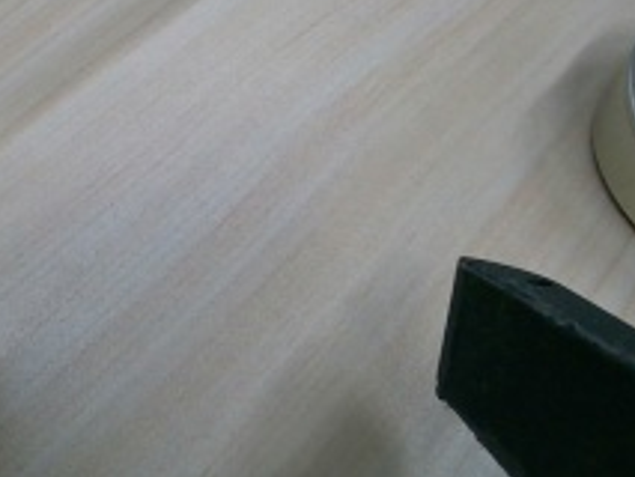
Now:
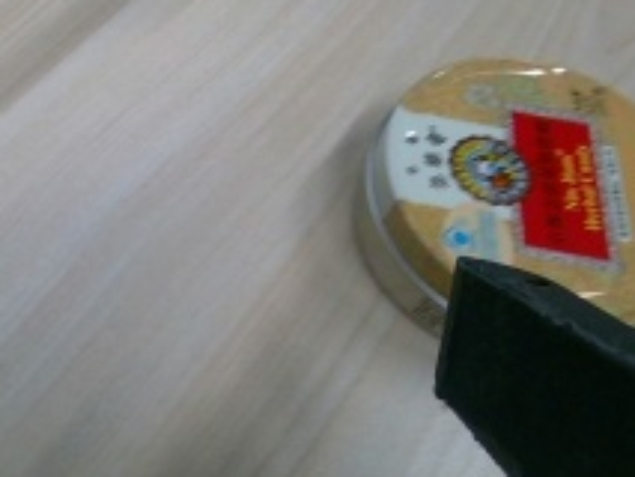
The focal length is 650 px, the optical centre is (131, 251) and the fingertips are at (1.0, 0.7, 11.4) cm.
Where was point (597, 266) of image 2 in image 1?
out of view
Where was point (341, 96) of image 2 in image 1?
[566, 22]
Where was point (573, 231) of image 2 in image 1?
out of view
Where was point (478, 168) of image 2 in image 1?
out of view
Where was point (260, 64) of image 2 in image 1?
out of view
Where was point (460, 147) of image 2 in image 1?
out of view
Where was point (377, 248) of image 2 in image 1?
out of view
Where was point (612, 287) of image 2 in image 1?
out of view
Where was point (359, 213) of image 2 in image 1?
[600, 142]
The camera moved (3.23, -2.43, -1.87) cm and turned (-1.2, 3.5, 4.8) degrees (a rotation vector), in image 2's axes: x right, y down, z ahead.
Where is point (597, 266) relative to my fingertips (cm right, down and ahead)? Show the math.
Match in image 1: out of view, so can't triangulate
Depth by eye ≈ 13.1 cm
Right of the camera = (x - centre x) · depth / focal length = (597 - 131) · 13.1 / 650 = 9.4 cm
Down from the camera = (y - centre y) · depth / focal length = (266 - 251) · 13.1 / 650 = 0.3 cm
Offset = (right, down, depth) - fingertips = (9.4, 0.3, 13.1) - (1.0, 0.7, 11.4) = (8.4, -0.4, 1.7) cm
Would the fingertips close on that exact spot? no
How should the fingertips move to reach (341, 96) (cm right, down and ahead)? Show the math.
Match in image 1: (566, 22)
Lens distortion: small
With the camera's turn undone = (566, 22) rotated by (1.2, -3.5, -4.8) degrees = (494, -18)
Parallax in x = 494 - 341 = 153 px
Pixels from centre = 494 - 131 = 363 px
Depth = (focal length · move right - pixels from centre · move ahead) / parallax = (650 · 3.23 - 363 · (-1.87)) / 153 = (2099.5 - (-678.81)) / 153 = 2778.31 / 153 = 18.2 cm
Right of the camera = (x - centre x) · depth / focal length = (341 - 131) · 18.2 / 650 = 5.9 cm
Down from the camera = (y - centre y) · depth / focal length = (96 - 251) · 18.2 / 650 = -4.3 cm
Offset = (right, down, depth) - fingertips = (5.9, -4.3, 18.2) - (1.0, 0.7, 11.4) = (4.9, -5.0, 6.8) cm
Would the fingertips close on that exact spot? no
